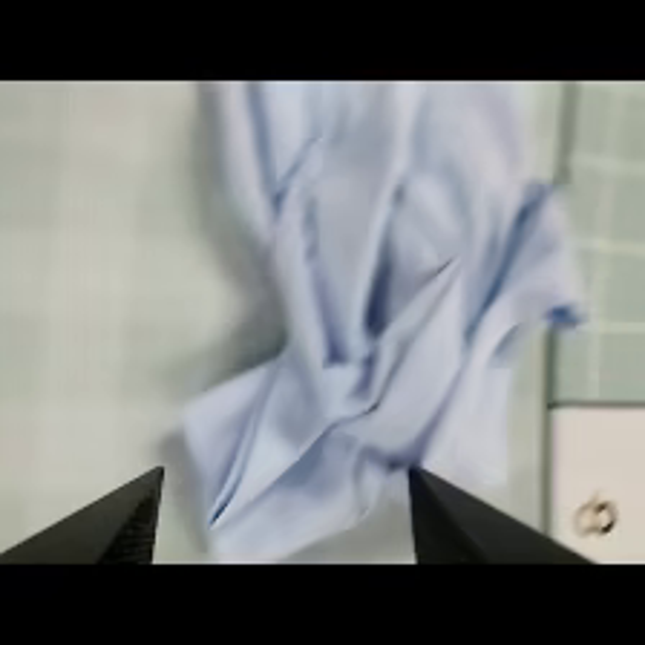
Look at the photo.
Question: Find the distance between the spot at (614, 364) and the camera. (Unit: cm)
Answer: The spot at (614, 364) sits about 44.4 cm away.

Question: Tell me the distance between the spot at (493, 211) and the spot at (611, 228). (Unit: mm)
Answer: 87 mm

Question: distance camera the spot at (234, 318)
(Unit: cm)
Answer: 36.6 cm, roughly.

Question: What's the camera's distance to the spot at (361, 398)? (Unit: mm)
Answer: It's about 377 mm away.

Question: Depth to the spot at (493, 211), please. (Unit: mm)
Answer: Roughly 426 mm.

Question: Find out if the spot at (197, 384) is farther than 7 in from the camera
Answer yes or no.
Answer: yes

